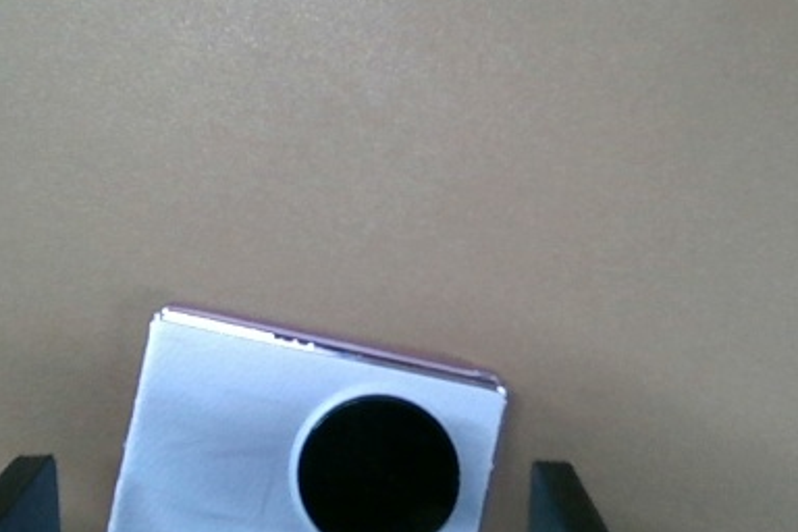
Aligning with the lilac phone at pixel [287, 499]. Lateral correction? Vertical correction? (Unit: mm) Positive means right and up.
(-2, -1)
